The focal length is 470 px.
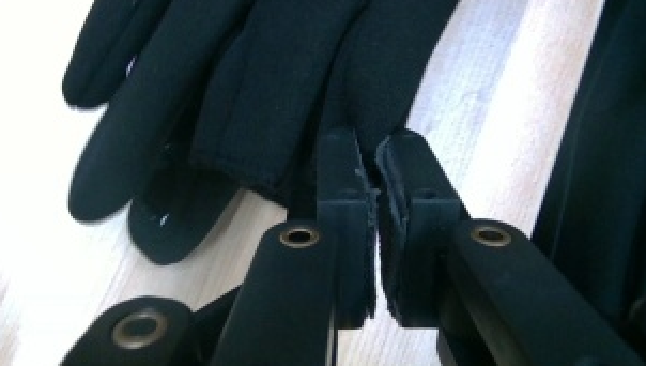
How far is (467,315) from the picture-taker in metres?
0.076

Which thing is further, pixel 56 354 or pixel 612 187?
pixel 612 187

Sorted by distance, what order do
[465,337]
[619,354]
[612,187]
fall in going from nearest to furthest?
[619,354] → [465,337] → [612,187]

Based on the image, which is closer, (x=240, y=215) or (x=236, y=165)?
(x=236, y=165)

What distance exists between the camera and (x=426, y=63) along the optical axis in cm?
17.4

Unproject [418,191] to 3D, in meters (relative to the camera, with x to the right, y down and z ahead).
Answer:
(0.018, 0.002, 0.085)

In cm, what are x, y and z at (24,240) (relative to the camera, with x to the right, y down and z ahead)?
(-10.6, 2.0, 16.7)

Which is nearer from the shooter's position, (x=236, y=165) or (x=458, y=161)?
(x=236, y=165)

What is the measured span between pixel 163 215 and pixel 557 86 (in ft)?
0.522

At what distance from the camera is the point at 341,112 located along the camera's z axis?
16.3cm

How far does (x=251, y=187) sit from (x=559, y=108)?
12.6 cm

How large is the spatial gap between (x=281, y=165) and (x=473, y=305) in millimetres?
95

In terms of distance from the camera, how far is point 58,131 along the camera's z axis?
0.171 metres

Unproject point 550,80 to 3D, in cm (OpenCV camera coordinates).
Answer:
(9.3, -4.2, 18.5)

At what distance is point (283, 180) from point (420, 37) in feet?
0.245

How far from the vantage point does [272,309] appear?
0.062 metres

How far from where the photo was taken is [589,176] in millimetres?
201

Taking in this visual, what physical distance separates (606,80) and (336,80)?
13.0 centimetres

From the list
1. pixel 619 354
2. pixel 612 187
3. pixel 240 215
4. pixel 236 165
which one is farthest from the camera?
pixel 612 187

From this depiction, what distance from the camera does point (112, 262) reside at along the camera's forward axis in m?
0.168

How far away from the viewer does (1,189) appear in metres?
0.168

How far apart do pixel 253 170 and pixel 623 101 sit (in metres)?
0.167

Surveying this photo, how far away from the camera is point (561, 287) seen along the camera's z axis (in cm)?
6.3
